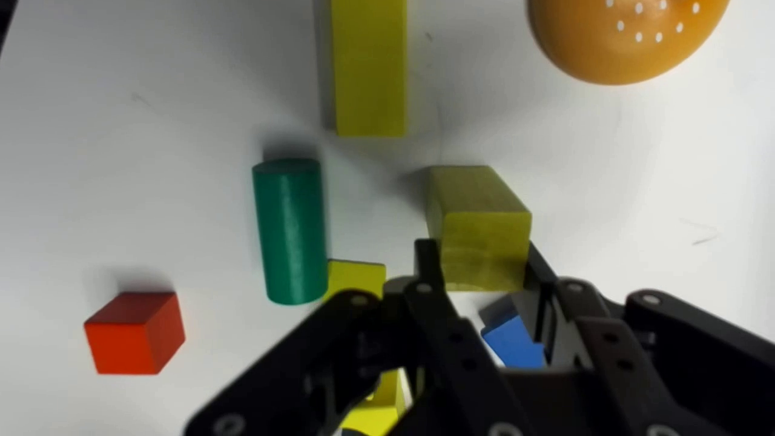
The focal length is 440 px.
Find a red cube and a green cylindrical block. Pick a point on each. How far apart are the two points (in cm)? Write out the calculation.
Red cube: pixel (131, 340), depth ~ 19.7 cm
Green cylindrical block: pixel (291, 233), depth ~ 17.4 cm
Difference in the image plane ~ 9.0 cm
Depth difference = 19.7 - 17.4 = 2.3 cm
Total distance = sqrt(difference in the image plane**2 + depth difference**2) = sqrt(9.0**2 + 2.3**2) = 9.3 cm
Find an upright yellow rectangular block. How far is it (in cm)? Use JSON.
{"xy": [487, 243], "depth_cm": 14.6}
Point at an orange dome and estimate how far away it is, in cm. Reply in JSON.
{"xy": [624, 36], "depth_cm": 16.0}
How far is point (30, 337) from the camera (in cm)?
24.0
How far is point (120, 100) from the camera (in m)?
0.191
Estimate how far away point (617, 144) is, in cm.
19.0
